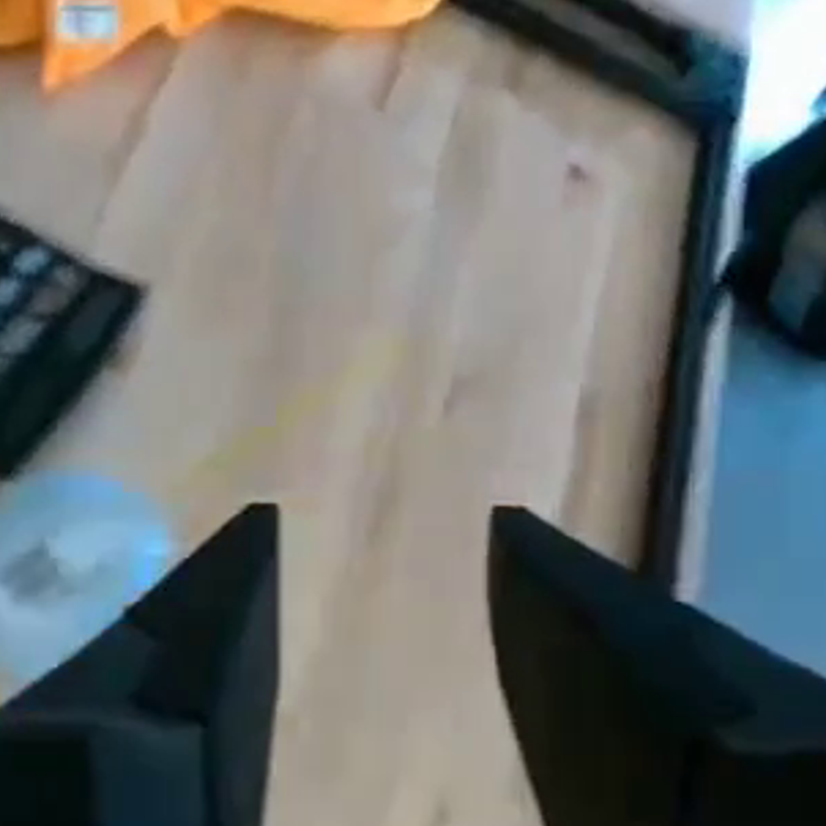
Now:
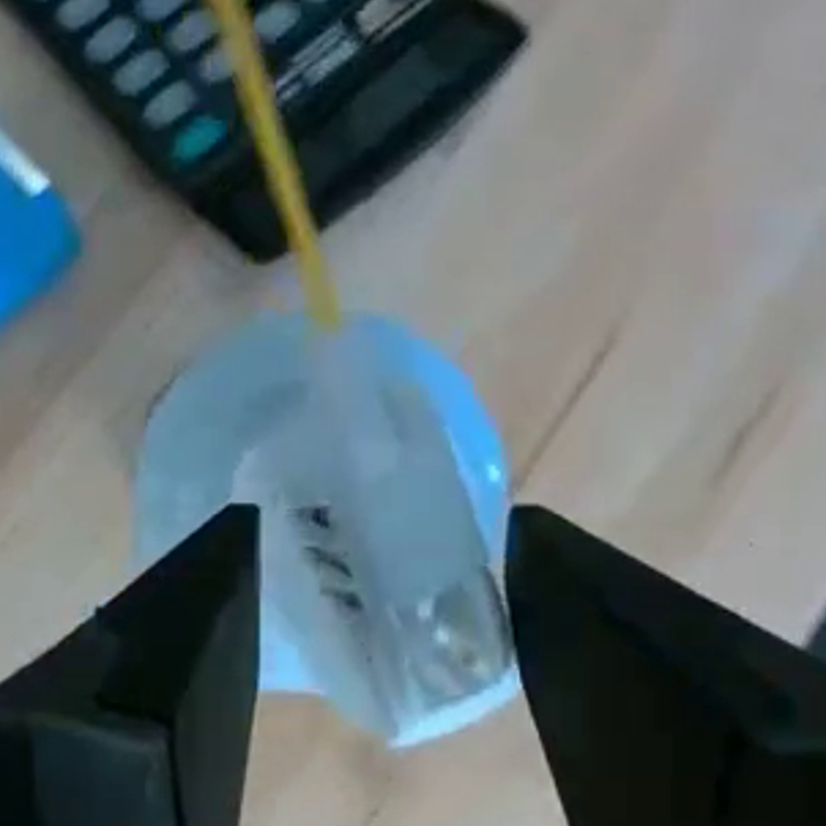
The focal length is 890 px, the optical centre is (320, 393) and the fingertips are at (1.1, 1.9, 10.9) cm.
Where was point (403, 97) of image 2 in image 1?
[77, 345]
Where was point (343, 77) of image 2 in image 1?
[36, 345]
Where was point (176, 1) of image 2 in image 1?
out of view
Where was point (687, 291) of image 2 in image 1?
[313, 411]
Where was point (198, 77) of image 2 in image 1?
out of view
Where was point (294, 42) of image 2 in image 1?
out of view
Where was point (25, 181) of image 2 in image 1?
out of view
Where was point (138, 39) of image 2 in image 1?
out of view
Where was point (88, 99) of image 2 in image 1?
out of view
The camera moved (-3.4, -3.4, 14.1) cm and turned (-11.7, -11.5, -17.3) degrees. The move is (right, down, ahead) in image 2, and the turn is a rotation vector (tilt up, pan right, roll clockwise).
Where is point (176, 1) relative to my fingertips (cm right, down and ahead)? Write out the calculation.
In image 1: out of view, so can't triangulate
Depth by eye ≈ 28.2 cm
Right of the camera = (x - centre x) × depth / focal length = (176 - 320) × 28.2 / 890 = -4.6 cm
Down from the camera = (y - centre y) × depth / focal length = (1 - 393) × 28.2 / 890 = -12.4 cm
From the fingertips = (right, down, depth) - fingertips = (-4.6, -12.4, 28.2) - (1.1, 1.9, 10.9) = (-5.7, -14.3, 17.3) cm
Between the fingers? no
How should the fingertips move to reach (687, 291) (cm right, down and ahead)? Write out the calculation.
In image 1: (313, 411)
Lens distortion: small
With the camera's turn undone = (313, 411) rotated by (11.7, 11.5, 17.3) degrees = (516, 253)
Disparity in x = 516 - 687 = -171 px
Pixels from centre = 516 - 320 = 196 px
Depth = (focal length × move right - pixels from centre × move ahead) / disparity = (890 × (-3.4) - 196 × 14.1) / (-171) = (-3026 - 2763.6) / (-171) = -5789.6 / (-171) = 33.9 cm
Right of the camera = (x - centre x) × depth / focal length = (687 - 320) × 33.9 / 890 = 14.0 cm
Down from the camera = (y - centre y) × depth / focal length = (291 - 393) × 33.9 / 890 = -3.9 cm
From the fingertips = (right, down, depth) - fingertips = (14.0, -3.9, 33.9) - (1.1, 1.9, 10.9) = (12.9, -5.8, 23.0) cm
Between the fingers? no
